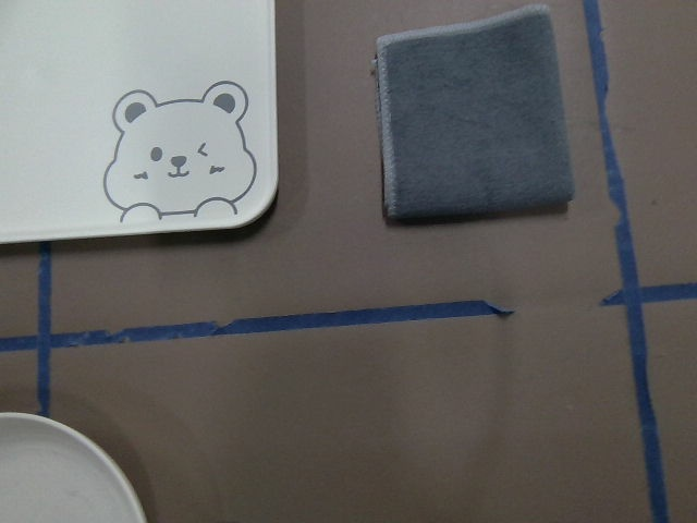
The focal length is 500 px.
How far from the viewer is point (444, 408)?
12.54 inches

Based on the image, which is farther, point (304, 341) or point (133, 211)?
point (133, 211)

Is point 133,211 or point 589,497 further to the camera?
point 133,211

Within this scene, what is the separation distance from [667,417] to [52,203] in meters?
0.435

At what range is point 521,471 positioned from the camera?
30.9 centimetres

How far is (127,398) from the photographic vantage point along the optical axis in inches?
13.51

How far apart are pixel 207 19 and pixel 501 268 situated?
278 millimetres

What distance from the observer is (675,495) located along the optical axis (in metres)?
0.297

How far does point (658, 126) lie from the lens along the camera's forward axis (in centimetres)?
32.6

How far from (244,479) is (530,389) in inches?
7.57

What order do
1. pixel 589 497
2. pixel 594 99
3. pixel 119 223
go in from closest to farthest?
pixel 589 497, pixel 594 99, pixel 119 223

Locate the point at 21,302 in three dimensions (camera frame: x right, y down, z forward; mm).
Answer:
(-237, 31, 362)

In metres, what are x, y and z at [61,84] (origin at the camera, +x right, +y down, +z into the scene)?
(-0.218, -0.133, 0.380)

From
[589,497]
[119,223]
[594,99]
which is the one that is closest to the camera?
[589,497]

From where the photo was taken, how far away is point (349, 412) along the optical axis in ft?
1.067

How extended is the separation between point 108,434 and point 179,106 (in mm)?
235

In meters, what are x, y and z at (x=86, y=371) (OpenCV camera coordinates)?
(-0.183, 0.077, 0.349)

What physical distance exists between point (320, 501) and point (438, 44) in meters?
0.310

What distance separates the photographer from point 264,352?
33.7 centimetres

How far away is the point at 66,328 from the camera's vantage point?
355 millimetres

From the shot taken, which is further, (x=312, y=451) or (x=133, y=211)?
(x=133, y=211)

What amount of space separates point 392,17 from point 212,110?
144mm

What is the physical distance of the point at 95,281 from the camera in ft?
1.171
